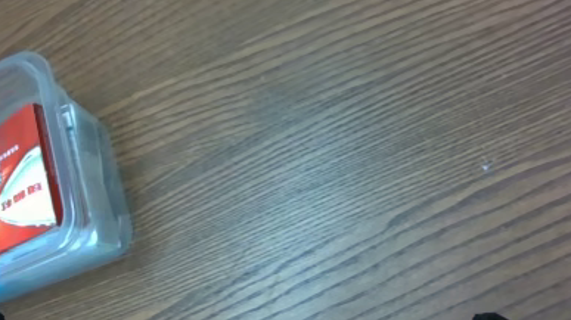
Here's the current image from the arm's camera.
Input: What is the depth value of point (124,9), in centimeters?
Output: 40.0 cm
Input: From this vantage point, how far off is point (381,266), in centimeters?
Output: 31.4 cm
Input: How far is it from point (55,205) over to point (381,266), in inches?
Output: 8.2 in
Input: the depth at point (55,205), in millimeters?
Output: 277 mm
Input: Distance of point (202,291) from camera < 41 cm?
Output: Yes
